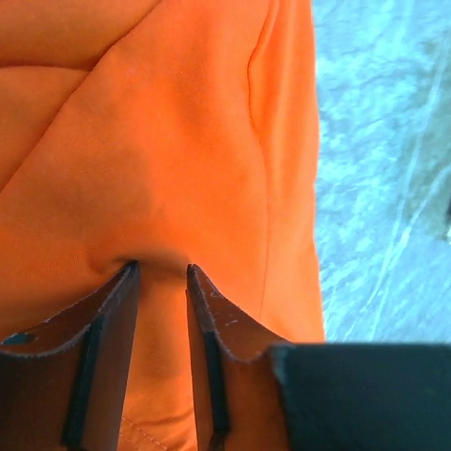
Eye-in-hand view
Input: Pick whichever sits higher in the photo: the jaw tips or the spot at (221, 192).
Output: The spot at (221, 192) is higher in the photo.
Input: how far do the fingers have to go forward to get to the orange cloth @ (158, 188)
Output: About 1.6cm along the axis.
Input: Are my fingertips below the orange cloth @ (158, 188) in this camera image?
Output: Yes.
